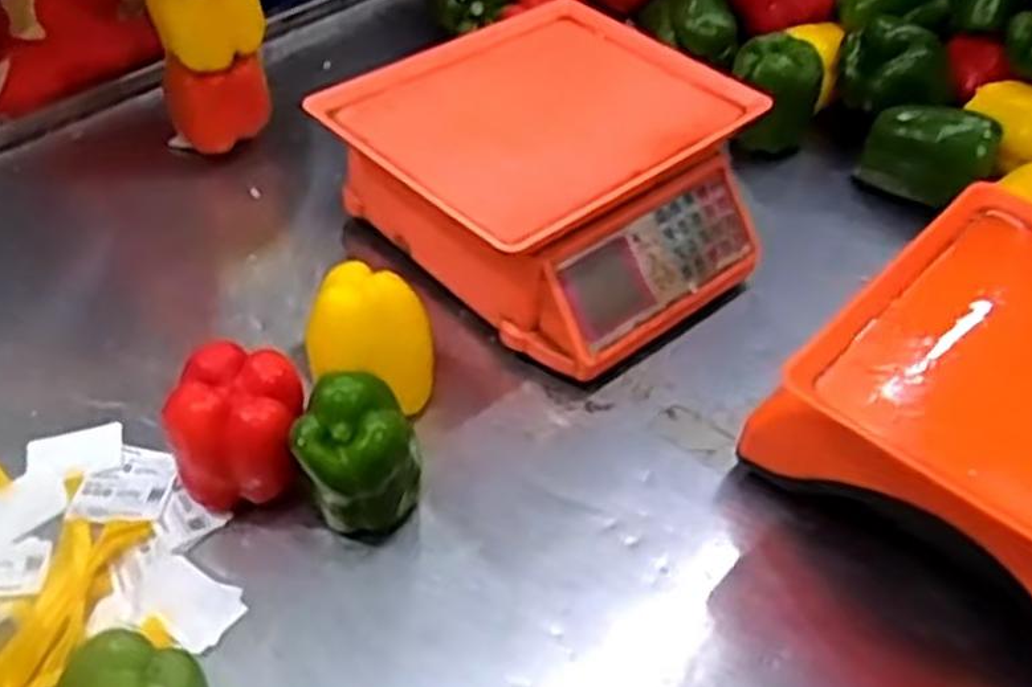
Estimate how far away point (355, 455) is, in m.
0.584
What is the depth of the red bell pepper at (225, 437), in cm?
63.0
